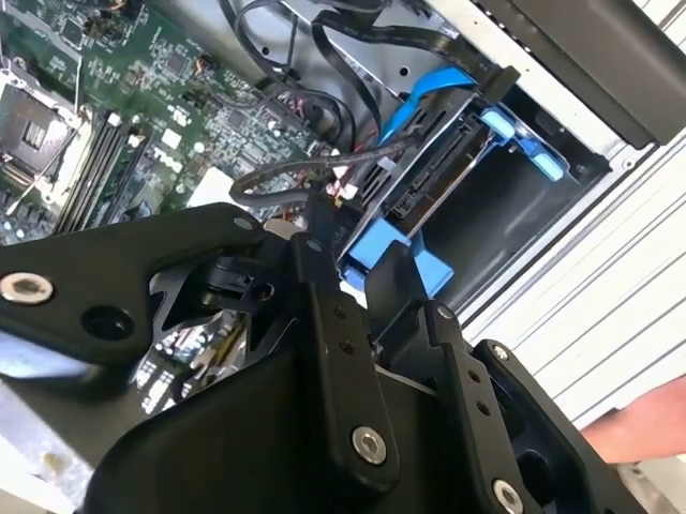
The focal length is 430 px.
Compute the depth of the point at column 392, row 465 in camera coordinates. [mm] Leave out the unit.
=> 64
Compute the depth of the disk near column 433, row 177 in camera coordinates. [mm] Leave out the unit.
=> 209
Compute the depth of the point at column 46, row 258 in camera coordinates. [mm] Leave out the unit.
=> 71
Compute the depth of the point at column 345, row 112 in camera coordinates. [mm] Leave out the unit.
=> 330
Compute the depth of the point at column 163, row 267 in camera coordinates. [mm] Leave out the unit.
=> 84
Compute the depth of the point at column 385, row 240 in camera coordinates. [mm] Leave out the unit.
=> 219
